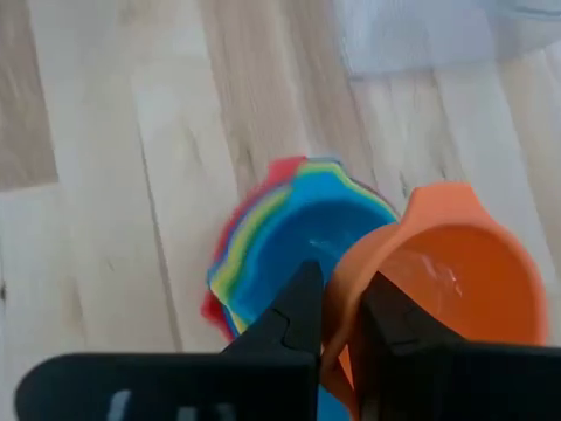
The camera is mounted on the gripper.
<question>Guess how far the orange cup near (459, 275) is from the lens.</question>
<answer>0.126 meters</answer>
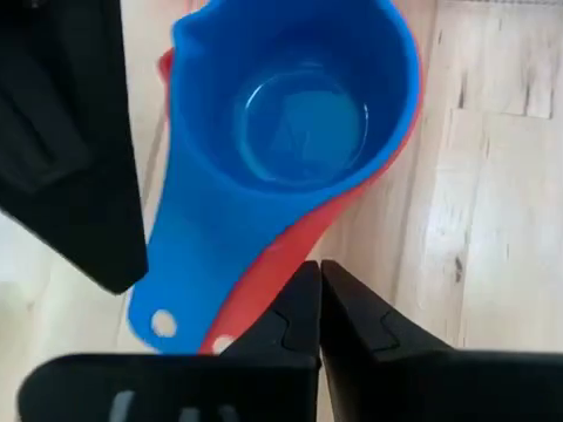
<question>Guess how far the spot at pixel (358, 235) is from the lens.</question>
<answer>0.162 meters</answer>
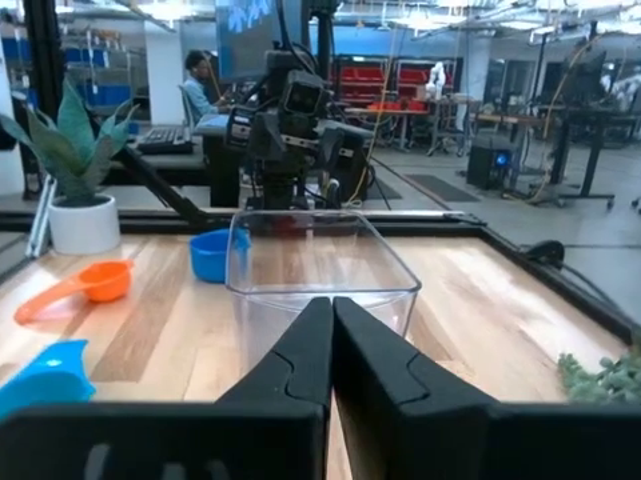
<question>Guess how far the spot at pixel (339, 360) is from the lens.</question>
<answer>0.088 meters</answer>
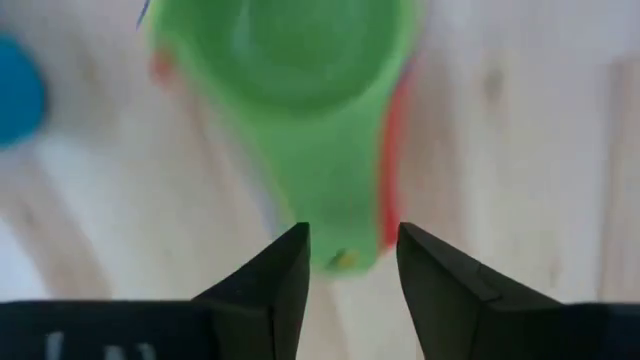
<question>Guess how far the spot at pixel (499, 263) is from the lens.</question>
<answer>0.182 meters</answer>
